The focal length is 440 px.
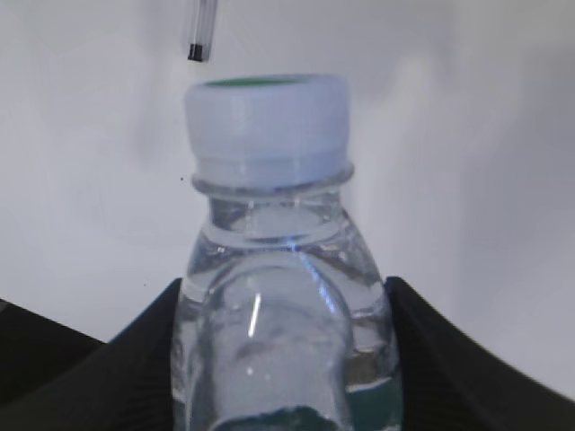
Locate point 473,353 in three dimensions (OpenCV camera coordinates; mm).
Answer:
(34, 28, 81)

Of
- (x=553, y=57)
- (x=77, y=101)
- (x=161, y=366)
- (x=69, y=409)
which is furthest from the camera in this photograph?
(x=77, y=101)

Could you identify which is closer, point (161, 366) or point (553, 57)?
point (161, 366)

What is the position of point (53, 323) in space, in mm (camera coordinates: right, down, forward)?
(-159, 84, 299)

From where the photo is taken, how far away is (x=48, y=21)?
0.253 m

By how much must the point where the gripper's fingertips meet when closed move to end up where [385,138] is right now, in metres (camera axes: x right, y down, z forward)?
(0.056, -0.060, 0.131)

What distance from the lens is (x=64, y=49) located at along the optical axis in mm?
256

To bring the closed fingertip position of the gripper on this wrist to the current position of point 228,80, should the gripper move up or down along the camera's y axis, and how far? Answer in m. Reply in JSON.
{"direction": "up", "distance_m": 0.093}

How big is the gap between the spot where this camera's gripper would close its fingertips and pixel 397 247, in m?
0.158

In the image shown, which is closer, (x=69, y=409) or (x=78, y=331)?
(x=69, y=409)

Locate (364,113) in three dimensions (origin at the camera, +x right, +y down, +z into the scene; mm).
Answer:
(43, -48, 250)

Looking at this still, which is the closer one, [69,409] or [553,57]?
[69,409]

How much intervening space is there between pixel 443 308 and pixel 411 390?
0.193 metres

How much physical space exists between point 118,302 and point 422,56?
238 millimetres

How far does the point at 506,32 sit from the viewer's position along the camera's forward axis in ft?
0.775

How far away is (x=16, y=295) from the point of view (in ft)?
0.956

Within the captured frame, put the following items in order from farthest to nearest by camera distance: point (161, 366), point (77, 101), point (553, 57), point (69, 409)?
point (77, 101)
point (553, 57)
point (161, 366)
point (69, 409)

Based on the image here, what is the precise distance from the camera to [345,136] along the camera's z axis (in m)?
0.254

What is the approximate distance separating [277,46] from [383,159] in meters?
0.088

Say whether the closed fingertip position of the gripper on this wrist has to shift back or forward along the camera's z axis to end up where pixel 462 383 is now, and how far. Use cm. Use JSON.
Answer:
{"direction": "back", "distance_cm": 5.0}

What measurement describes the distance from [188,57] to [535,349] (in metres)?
0.269

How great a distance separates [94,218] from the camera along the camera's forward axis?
27.6cm

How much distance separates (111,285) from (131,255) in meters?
0.025

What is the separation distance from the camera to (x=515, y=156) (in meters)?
0.249

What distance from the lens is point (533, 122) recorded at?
0.245 metres

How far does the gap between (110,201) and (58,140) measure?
0.155 ft

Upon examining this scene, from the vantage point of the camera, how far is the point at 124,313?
0.288 metres
